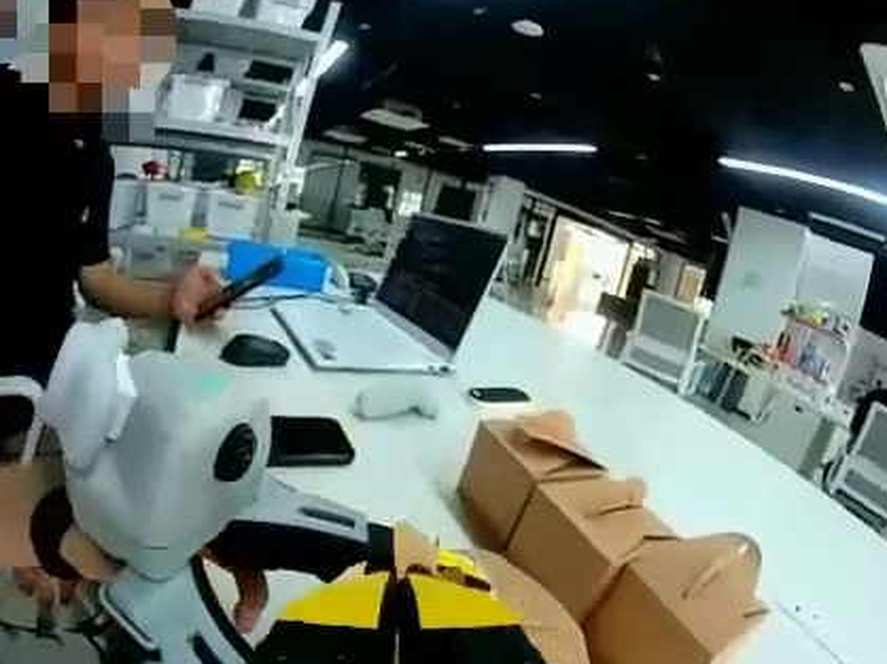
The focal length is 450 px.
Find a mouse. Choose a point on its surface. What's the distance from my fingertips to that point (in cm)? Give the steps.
Where the fingertips would meet: at (433, 548), depth ≈ 12.8 cm
Mouse: at (245, 351), depth ≈ 61.0 cm
Ahead = object depth - fingertip depth = 61.0 - 12.8 = 48.2 cm
Right of the fingertips ≈ -22.7 cm
Down from the fingertips ≈ -7.7 cm
Distance = √(ahead² + right² + down²) = √(48.2² + (-22.7)² + (-7.7)²) = 53.8 cm
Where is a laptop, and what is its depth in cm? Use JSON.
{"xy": [404, 332], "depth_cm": 89.8}
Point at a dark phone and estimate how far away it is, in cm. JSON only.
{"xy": [495, 395], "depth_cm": 70.4}
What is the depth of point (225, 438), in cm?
13.4
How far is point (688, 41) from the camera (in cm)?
179.3
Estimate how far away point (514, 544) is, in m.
0.341
